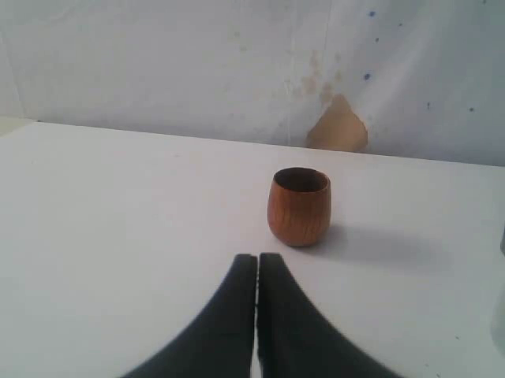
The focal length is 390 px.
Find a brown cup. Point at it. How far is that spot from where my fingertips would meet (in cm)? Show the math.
Where the fingertips would meet: pixel (256, 275), depth ≈ 12.0 cm
Brown cup: pixel (298, 212), depth ≈ 42.6 cm
Ahead = object depth - fingertip depth = 42.6 - 12.0 = 30.6 cm
Right of the fingertips ≈ 5.0 cm
Down from the fingertips ≈ 1.3 cm
Distance = √(ahead² + right² + down²) = √(30.6² + 5.0² + 1.3²) = 31.0 cm
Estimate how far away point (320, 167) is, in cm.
67.5
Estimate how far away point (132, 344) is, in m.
0.332
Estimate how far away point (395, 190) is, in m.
0.607
